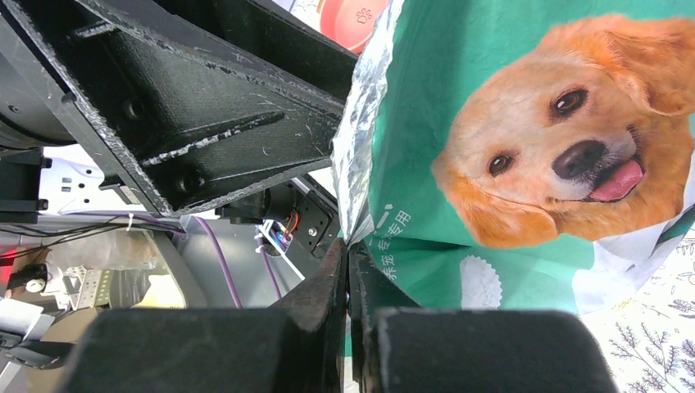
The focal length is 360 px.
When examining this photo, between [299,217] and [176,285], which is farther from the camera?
[176,285]

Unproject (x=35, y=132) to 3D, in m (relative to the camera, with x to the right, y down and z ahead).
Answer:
(-0.129, -0.028, 0.144)

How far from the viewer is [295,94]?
0.368ft

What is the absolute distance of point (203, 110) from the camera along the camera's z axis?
11.8cm

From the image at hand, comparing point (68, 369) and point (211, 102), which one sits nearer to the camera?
point (68, 369)

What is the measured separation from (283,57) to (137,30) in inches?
2.67

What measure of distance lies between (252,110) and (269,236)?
55.5 centimetres

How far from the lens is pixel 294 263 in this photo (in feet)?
1.977

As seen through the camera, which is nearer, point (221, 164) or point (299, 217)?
point (221, 164)

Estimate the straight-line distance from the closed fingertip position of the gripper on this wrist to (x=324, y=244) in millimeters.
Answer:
422

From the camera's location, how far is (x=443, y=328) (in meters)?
0.032

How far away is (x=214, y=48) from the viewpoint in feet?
0.341

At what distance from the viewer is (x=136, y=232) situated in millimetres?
799

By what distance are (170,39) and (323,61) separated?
71mm

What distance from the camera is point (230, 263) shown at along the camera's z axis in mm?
710

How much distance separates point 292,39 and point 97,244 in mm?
784

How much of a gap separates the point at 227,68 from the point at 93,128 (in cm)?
4.6

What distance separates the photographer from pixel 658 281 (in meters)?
0.325

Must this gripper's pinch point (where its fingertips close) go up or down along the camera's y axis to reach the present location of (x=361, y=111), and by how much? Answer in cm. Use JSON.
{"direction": "up", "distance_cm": 4.7}

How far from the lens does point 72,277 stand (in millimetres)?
922

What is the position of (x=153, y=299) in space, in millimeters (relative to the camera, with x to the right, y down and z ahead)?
(-425, 213, 758)

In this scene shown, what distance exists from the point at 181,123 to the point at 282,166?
0.037 metres

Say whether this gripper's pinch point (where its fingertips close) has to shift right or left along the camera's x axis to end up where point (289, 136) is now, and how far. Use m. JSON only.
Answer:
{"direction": "left", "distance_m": 0.020}

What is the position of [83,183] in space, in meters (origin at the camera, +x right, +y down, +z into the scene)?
(-0.307, -0.019, 0.402)

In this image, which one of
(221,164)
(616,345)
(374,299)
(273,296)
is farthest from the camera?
(273,296)

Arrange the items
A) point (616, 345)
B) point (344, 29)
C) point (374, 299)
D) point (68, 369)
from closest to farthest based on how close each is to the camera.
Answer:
1. point (68, 369)
2. point (374, 299)
3. point (616, 345)
4. point (344, 29)

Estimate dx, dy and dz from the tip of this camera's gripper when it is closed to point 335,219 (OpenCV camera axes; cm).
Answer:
(-2.3, 1.2, 41.3)
